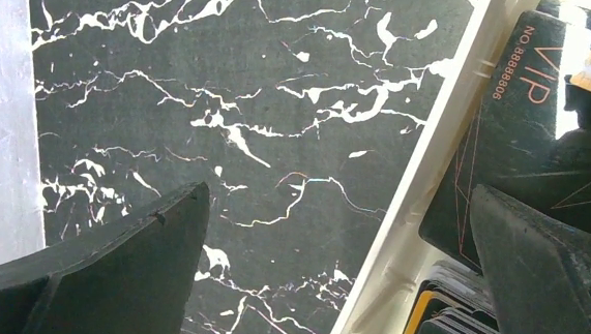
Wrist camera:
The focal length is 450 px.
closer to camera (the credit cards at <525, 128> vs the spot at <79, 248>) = The spot at <79, 248>
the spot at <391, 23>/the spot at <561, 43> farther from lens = The spot at <391, 23>
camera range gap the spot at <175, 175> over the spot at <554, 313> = 0.21 m
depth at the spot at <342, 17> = 0.22 m
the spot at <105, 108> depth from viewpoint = 0.33 m
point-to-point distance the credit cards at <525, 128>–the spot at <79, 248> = 0.13 m
